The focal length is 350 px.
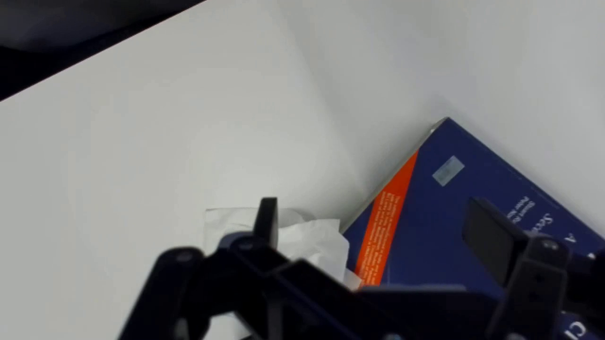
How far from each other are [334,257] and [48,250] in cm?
32.1

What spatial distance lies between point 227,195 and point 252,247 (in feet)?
0.849

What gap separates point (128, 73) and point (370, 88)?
0.863 ft

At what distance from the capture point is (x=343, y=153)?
1.154 ft

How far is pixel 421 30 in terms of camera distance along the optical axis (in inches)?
13.67

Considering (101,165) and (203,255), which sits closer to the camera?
(203,255)

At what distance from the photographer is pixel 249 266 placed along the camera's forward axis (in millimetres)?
104

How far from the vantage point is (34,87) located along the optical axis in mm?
395

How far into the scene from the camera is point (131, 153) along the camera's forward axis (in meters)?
0.378

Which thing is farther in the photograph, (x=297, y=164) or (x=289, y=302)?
(x=297, y=164)

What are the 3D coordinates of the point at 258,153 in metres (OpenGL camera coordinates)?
(-0.049, 0.019, -0.362)

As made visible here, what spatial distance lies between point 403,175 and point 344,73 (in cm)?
12.5

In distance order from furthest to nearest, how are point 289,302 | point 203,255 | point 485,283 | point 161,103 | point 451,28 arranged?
point 161,103 → point 451,28 → point 485,283 → point 203,255 → point 289,302

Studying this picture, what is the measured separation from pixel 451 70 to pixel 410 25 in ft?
0.199

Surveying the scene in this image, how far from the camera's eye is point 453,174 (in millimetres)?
298

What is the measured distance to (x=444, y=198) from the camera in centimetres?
29.7

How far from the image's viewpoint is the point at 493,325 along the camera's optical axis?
0.240 ft

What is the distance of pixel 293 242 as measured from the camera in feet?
1.094

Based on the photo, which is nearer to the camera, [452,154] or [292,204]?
[452,154]

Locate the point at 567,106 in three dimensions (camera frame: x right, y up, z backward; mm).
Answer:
(248, 61, -329)

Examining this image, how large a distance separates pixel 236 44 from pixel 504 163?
11.16 inches

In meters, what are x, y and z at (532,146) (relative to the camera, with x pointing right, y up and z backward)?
(0.217, 0.024, -0.331)

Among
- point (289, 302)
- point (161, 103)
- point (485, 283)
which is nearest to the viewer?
point (289, 302)
